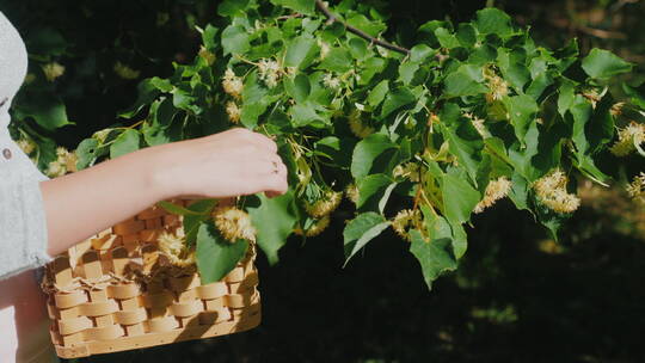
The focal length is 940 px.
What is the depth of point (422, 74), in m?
1.052
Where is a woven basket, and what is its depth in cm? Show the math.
Location: (141, 303)
Edges: (45, 291), (258, 294)
Size in pixels = √((258 - 45)² + (294 - 291)²) = 213 px
Physical size ≈ 23.5 cm
Distance from the camera = focal length × physical size / size in pixels = 940 × 23.5 / 213 = 103.7 cm
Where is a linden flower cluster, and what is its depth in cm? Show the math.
Location: (556, 192)
Edges: (541, 178), (573, 210)
Size in pixels = √((573 - 541)² + (210 - 178)²) = 45 px
Physical size ≈ 5.1 cm
Distance from the camera = focal length × physical size / size in pixels = 940 × 5.1 / 45 = 106.5 cm
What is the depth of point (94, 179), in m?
0.871
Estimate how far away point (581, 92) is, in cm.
107.6
